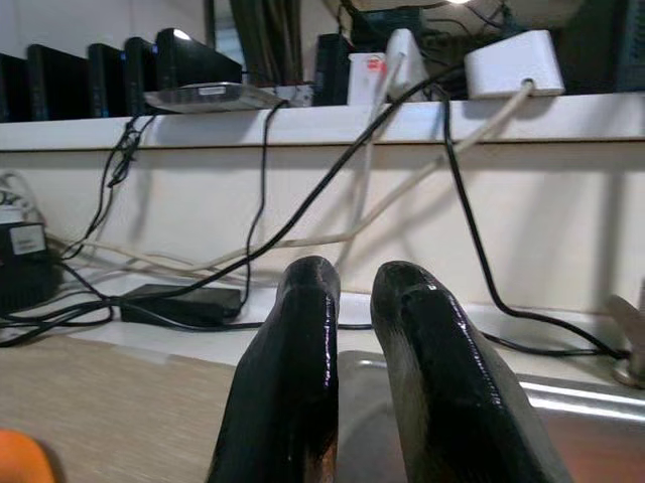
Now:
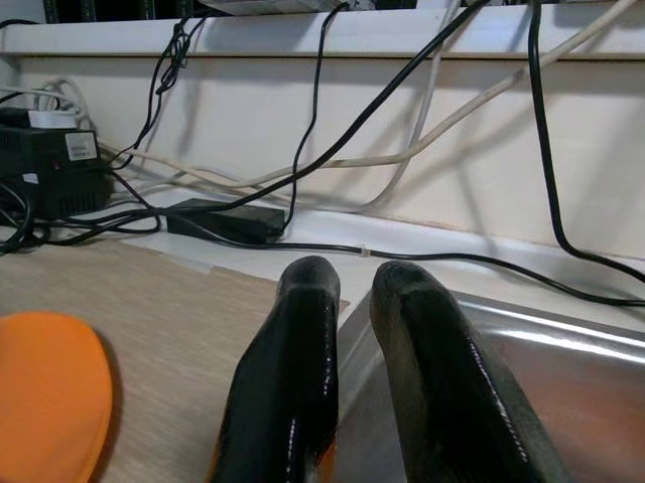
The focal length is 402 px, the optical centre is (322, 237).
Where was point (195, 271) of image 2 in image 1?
[150, 362]
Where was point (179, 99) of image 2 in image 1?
[131, 187]
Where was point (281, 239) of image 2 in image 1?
[238, 320]
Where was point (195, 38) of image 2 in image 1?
[145, 134]
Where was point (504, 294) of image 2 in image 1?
hidden
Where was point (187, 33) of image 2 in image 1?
[138, 130]
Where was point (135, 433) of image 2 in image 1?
out of view
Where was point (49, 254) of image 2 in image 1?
out of view
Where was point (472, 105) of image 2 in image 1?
[406, 183]
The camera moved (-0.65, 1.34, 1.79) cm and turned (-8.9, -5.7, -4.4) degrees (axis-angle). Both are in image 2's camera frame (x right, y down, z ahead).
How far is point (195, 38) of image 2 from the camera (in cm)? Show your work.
Match in image 1: (145, 134)
Lens distortion: small
Without the rotation = (145, 134) rotated by (8.9, 5.7, 4.4) degrees = (193, 57)
Parallax in y = 57 - 38 = 19 px
Pixels from centre = 57 - 237 = -180 px
Depth = (focal length * move down - pixels from centre * move ahead) / parallax = (402 * 1.34 - (-180) * 1.79) / 19 = (538.68 - (-322.2)) / 19 = 860.88 / 19 = 45.3 cm
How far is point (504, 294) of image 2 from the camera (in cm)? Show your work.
Match in image 1: hidden, so can't triangulate
Estimated depth ~ 36.8 cm
